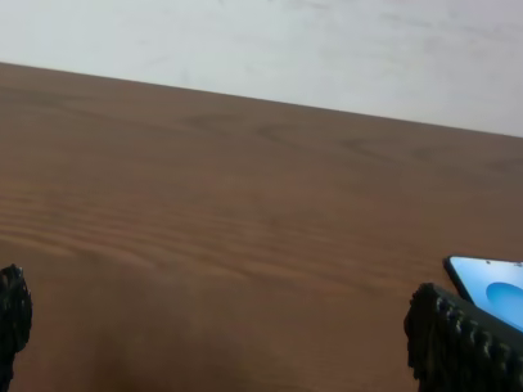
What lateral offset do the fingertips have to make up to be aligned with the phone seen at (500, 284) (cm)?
right by 23.0 cm
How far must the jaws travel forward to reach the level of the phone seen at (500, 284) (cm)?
about 18.9 cm
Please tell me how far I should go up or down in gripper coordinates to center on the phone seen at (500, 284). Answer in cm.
down by 16.7 cm
